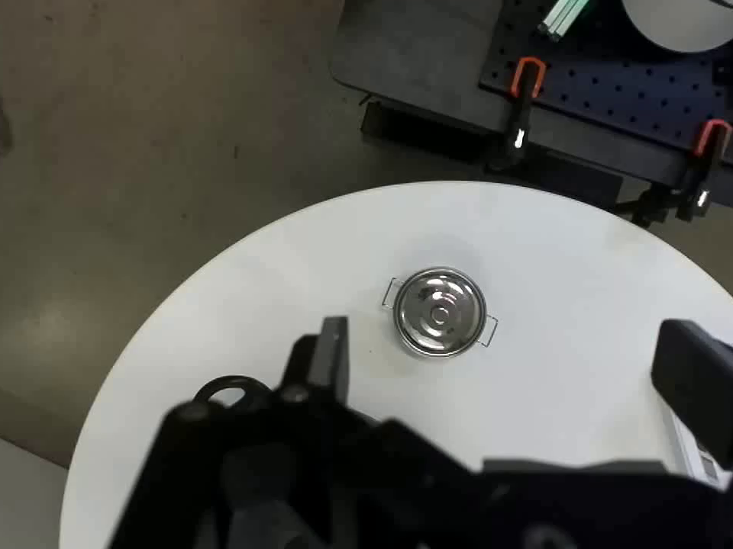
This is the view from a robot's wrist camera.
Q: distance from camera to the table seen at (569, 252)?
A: 62.3 cm
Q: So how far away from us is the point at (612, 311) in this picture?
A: 62.7 cm
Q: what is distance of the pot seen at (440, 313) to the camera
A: 59.9 cm
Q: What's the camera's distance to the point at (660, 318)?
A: 62.4 cm
